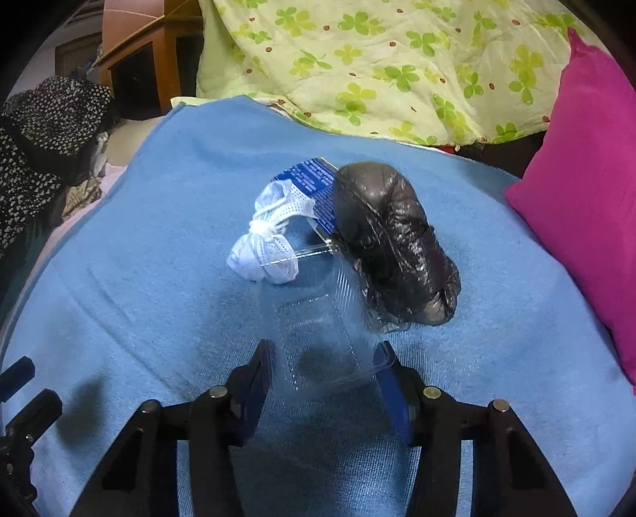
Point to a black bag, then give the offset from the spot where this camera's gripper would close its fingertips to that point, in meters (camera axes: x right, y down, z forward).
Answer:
(393, 246), offset (0.036, -0.054, -0.006)

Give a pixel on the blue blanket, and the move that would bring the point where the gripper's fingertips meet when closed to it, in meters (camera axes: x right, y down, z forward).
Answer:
[140,239], offset (-0.209, -0.084, 0.091)

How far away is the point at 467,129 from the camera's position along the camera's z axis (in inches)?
18.41

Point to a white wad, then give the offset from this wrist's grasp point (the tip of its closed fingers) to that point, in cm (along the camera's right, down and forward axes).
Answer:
(266,242), offset (-3.8, -6.2, 3.0)

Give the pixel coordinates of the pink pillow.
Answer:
(589, 167)

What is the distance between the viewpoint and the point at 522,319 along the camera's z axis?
0.491 ft

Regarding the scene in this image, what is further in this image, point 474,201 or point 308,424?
point 474,201

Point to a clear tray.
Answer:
[325,331]

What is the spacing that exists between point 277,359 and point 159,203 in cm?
27.5

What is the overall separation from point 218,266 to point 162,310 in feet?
0.198

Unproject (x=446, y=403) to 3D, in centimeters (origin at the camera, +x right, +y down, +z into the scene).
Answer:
(4.3, 4.3, 6.9)

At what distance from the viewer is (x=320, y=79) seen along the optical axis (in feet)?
1.531

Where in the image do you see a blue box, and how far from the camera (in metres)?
(314, 187), 0.189 metres

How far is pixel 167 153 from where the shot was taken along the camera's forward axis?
0.340 meters

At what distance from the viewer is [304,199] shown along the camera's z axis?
0.552 feet

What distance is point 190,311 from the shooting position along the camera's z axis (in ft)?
0.535

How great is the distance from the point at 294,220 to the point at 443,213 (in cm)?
17.4

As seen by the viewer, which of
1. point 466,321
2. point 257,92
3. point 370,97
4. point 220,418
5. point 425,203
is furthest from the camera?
point 257,92

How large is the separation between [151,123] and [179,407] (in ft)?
2.469

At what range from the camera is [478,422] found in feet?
0.203

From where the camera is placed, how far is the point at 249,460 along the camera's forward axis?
0.101 metres

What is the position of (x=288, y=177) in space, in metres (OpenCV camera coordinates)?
(-0.030, -0.090, 0.199)

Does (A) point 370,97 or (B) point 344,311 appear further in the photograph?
(A) point 370,97
